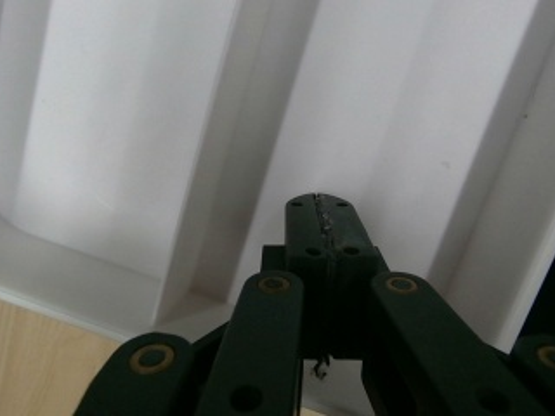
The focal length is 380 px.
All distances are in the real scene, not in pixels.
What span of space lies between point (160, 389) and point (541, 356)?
58 millimetres

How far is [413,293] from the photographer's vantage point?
7.2 cm

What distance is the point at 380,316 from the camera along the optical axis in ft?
0.227

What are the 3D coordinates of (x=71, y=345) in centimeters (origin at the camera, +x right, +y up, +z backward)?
(-13.5, -9.1, -24.7)

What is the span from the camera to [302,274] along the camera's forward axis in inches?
3.33

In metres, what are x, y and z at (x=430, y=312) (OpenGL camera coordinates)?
(0.027, -0.019, -0.066)

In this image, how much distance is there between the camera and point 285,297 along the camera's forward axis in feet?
0.233

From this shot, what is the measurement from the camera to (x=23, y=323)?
0.812 ft

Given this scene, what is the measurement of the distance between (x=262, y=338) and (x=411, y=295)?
3.1 centimetres

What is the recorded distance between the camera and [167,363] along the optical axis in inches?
2.28

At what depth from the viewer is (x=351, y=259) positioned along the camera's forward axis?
0.083 meters

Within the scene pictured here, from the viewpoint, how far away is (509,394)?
4.8 centimetres

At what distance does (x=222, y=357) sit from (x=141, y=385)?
12 millimetres

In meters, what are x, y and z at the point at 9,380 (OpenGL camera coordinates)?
(-0.182, -0.118, -0.256)

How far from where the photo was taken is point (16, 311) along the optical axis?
24.7 centimetres
